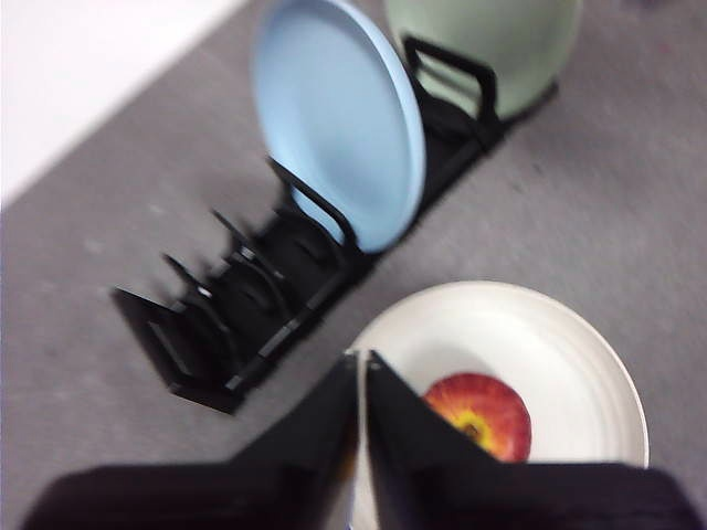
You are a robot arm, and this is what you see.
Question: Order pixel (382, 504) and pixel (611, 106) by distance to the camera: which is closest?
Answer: pixel (382, 504)

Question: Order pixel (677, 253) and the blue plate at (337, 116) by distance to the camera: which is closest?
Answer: pixel (677, 253)

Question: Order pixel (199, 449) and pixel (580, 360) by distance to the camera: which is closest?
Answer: pixel (580, 360)

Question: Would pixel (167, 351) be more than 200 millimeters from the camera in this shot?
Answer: yes

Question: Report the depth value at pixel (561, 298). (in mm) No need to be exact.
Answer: 366 millimeters

